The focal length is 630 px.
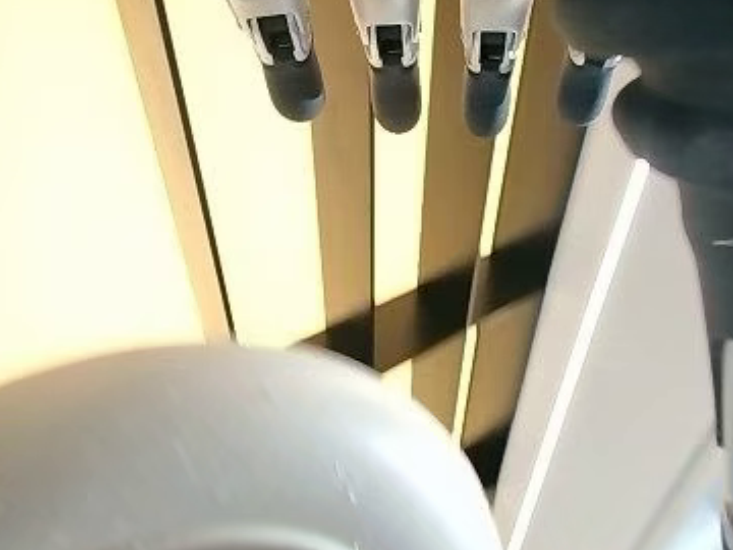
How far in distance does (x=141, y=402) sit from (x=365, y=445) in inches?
2.26

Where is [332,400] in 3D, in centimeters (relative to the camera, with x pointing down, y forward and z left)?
(3.4, 17.6, 0.9)

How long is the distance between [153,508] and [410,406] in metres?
0.076

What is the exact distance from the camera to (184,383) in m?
0.161

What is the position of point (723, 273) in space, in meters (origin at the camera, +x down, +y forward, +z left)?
(0.000, 0.079, -0.047)

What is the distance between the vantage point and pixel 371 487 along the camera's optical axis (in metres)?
0.172

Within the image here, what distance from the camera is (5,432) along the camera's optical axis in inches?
5.74

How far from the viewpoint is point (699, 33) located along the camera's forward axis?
0.061m

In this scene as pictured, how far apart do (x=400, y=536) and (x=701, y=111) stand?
0.467 feet

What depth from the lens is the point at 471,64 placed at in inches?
7.52

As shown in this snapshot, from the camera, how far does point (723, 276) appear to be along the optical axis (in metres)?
0.079

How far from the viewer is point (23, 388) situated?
0.152 meters

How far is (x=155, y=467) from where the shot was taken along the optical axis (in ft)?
0.500

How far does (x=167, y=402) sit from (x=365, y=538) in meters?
0.062

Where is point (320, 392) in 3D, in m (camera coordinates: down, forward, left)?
(0.031, 0.175, 0.012)

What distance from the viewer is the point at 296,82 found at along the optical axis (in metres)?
0.179
